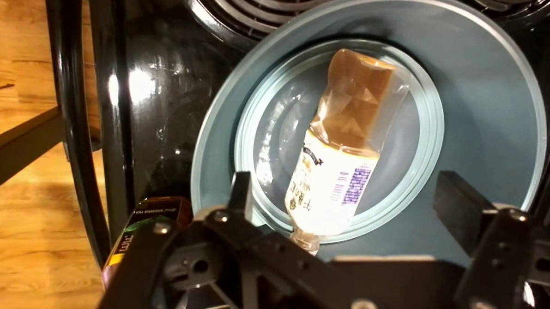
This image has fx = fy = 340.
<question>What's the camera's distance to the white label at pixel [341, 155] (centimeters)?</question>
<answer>28.9cm</answer>
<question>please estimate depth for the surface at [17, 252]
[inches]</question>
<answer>54.4in</answer>
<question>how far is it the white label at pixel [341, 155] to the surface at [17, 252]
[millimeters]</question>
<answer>1586mm</answer>
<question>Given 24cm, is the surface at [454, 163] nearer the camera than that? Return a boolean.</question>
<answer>false</answer>
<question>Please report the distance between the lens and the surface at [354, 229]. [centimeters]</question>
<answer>37.3cm</answer>
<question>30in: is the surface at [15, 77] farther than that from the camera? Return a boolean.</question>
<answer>true</answer>
